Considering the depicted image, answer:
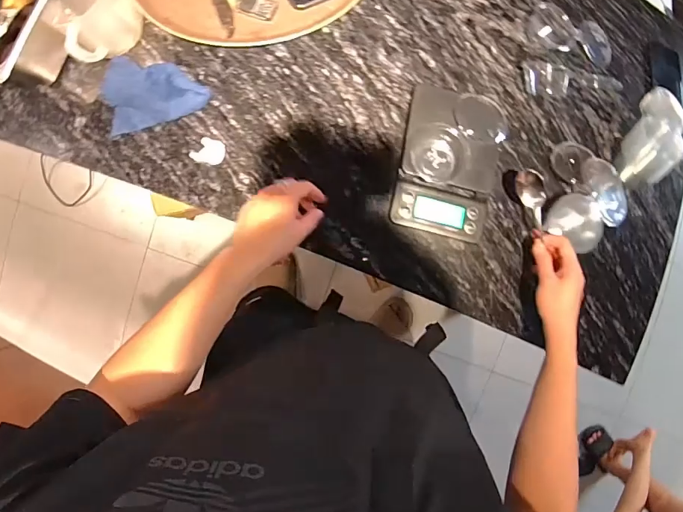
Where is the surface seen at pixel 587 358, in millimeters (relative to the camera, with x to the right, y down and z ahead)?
(382, 145, 617)

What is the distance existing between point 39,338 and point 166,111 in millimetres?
1377

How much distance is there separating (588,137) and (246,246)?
0.537m

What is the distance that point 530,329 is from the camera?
0.622 metres

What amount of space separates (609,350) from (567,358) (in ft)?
0.737

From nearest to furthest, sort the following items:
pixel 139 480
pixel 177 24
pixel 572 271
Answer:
pixel 139 480
pixel 572 271
pixel 177 24

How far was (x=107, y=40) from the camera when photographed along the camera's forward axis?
1.845 ft

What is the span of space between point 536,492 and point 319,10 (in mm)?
668

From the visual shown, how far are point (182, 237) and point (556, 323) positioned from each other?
4.076 feet

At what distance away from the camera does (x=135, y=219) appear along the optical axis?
143.9 cm

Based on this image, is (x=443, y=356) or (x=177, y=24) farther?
(x=443, y=356)

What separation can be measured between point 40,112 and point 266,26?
0.389m

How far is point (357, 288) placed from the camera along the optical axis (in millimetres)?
1481

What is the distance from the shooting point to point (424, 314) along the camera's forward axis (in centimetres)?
141.3

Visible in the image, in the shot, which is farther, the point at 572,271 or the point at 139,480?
the point at 572,271

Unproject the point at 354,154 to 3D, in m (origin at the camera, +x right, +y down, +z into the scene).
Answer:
(0.019, -0.137, 0.613)

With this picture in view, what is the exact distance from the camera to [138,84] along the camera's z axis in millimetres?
564

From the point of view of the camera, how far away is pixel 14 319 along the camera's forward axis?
4.865 ft

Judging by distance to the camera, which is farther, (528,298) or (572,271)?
(528,298)

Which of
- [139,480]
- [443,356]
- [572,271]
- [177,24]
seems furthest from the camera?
[443,356]

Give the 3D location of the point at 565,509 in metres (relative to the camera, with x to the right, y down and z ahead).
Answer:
(0.240, 0.247, 0.374)

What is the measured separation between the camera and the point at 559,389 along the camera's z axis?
458 millimetres

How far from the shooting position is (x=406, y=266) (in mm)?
614
